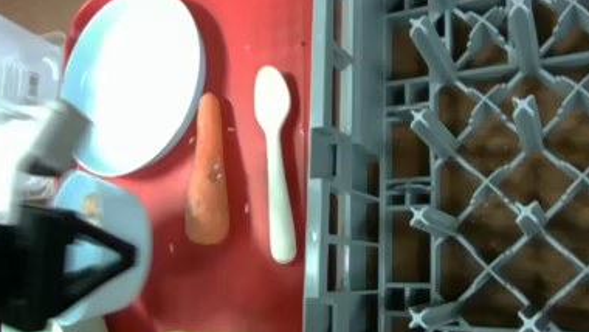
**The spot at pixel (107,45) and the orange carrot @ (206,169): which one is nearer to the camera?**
The orange carrot @ (206,169)

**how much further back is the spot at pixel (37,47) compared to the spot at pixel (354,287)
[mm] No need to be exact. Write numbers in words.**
Two hundred thirty-nine millimetres

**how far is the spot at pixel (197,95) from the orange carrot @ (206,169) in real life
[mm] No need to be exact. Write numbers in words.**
Seventy-three millimetres

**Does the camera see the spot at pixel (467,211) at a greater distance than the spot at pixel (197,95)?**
No

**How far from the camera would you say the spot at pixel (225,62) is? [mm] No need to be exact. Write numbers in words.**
Four hundred sixty millimetres

